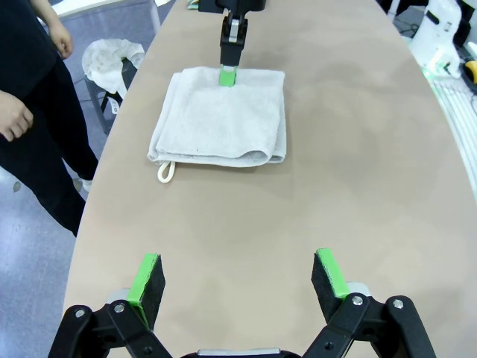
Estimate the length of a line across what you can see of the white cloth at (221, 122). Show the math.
Physical size: about 18.9 cm
Edge pixels: (156, 125), (284, 121)
Size in pixels = sqrt((284 - 156)^2 + (125 - 121)^2) = 128 px
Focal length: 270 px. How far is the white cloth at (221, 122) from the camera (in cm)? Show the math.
Distance from the camera = focal length * physical size / size in pixels = 270 * 18.9 / 128 = 39.9 cm
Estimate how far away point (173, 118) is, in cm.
39.1
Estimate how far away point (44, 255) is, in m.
1.181
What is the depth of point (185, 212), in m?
0.329
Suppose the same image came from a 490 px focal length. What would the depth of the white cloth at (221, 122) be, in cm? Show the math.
Distance from the camera = focal length * physical size / size in pixels = 490 * 18.9 / 128 = 72.4 cm
